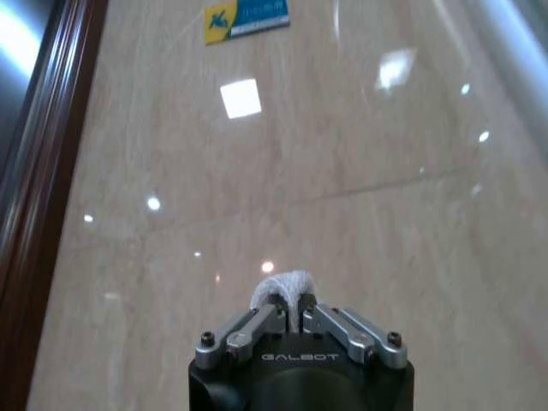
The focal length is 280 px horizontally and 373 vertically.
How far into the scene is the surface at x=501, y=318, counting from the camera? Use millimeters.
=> Approximately 270 mm
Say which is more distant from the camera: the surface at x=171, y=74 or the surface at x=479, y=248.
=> The surface at x=171, y=74
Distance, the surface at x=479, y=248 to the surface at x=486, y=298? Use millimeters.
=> Approximately 40 mm
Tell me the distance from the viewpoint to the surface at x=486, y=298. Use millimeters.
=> Approximately 278 mm
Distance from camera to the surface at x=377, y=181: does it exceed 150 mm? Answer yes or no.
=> Yes
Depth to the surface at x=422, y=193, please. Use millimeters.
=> Approximately 322 mm
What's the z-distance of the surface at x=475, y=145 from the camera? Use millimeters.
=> Approximately 338 mm
